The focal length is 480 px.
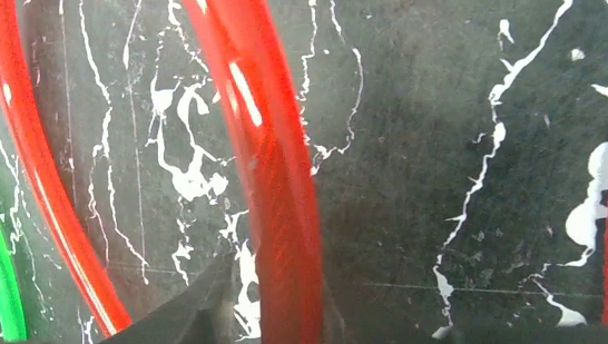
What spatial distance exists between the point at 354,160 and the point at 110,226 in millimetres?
120

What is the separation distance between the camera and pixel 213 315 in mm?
98

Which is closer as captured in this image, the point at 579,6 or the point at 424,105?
the point at 579,6

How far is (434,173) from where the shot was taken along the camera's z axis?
4.88 inches

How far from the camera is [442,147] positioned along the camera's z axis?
0.396 ft

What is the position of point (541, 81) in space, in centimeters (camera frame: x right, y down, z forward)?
(5.0, -1.9, 10.6)

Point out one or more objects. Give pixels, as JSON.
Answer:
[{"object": "red cable", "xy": [281, 196]}]

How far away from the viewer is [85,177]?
7.76 inches

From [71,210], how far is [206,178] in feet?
0.267

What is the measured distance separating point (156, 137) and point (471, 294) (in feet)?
0.372

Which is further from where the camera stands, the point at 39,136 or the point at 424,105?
the point at 39,136

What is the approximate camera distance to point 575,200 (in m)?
0.110

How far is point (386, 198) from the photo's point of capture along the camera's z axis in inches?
5.23

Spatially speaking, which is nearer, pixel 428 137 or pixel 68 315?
pixel 428 137

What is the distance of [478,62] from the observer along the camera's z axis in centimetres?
11.1

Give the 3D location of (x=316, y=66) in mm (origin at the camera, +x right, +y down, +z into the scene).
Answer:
(3, -28, 130)

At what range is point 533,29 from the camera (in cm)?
10.4

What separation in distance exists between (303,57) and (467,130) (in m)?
0.046
